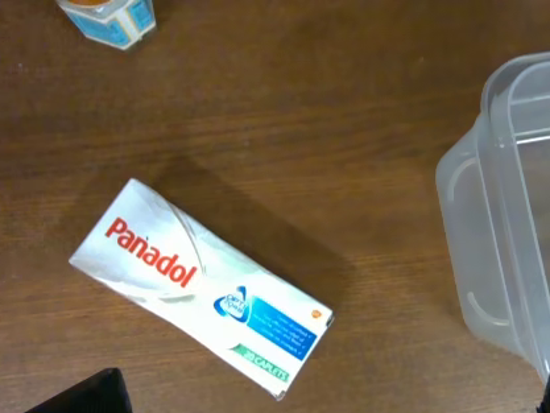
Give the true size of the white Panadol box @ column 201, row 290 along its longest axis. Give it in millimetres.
120 mm
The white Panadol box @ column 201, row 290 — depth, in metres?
0.20 m
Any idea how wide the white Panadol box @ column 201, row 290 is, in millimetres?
45 mm
